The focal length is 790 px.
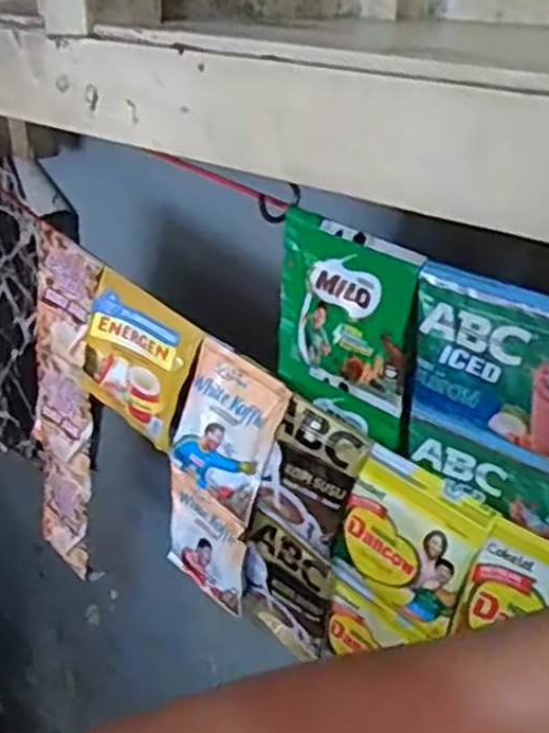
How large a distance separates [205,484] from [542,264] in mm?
275

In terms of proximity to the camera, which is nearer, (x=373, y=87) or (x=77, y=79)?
(x=373, y=87)

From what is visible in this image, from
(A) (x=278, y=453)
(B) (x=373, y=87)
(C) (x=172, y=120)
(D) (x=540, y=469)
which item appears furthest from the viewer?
(A) (x=278, y=453)

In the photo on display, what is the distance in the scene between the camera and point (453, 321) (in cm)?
40.7

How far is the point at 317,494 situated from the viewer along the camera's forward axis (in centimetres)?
49.6

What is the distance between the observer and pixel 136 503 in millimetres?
952

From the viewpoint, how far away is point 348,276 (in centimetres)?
45.1

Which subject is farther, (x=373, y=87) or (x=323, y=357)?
(x=323, y=357)

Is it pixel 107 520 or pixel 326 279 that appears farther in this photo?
pixel 107 520

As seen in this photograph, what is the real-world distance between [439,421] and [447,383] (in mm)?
29

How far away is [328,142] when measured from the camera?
25.4cm

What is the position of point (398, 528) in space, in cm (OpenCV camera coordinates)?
(7.3, 9.6, 46.5)

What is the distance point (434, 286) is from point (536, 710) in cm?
20.9

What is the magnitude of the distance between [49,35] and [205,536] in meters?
0.368

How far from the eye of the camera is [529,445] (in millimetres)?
402

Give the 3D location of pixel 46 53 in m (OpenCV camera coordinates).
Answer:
(-0.096, -0.131, 0.338)

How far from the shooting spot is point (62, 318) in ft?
2.073

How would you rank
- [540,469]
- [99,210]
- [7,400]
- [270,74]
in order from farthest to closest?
[7,400], [99,210], [540,469], [270,74]

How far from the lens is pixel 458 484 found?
0.453 meters

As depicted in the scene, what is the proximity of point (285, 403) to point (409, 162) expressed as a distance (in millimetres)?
278

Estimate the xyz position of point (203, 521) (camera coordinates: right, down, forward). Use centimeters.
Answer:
(-5.3, 11.6, 58.1)

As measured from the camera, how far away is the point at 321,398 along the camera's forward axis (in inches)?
20.00

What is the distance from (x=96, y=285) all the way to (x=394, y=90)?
1.322ft
